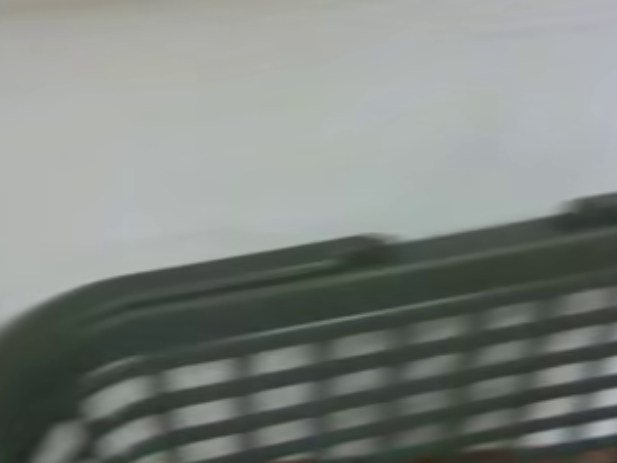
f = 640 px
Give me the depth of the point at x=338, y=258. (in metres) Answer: ~0.272 m
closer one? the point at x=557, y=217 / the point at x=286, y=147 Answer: the point at x=557, y=217
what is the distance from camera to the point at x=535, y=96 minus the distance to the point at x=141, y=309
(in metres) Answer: ~0.126 m
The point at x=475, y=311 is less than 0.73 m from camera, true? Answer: yes
